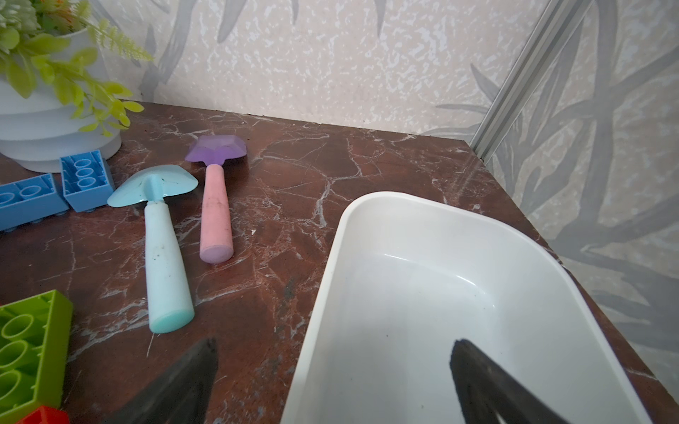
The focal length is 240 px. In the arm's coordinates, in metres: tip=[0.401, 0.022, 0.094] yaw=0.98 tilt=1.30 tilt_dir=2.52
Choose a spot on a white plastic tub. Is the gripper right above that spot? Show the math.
White plastic tub: pixel (423, 239)
Spot straight below the gripper: (320, 373)
Gap right in the picture ~ 0.092 m
Gap up in the picture ~ 0.109 m
Picture right, in the arm's axes = (cos(yaw), sin(yaw)) = (cos(0.98), sin(0.98)) = (0.557, 0.830)
Picture up, in the arm's axes = (-sin(yaw), cos(yaw)) = (-0.830, 0.557)
Move = gap right * picture right + gap up * picture up = 0.092 * (0.557, 0.830) + 0.109 * (-0.830, 0.557) = (-0.039, 0.137) m
New position = tip + move = (0.401, 0.022) + (-0.039, 0.137) = (0.362, 0.159) m
Length of the move = sqrt((-0.039)**2 + 0.137**2) = 0.142 m
Lined up (within 0.02 m)? 0.142 >= 0.02, so no
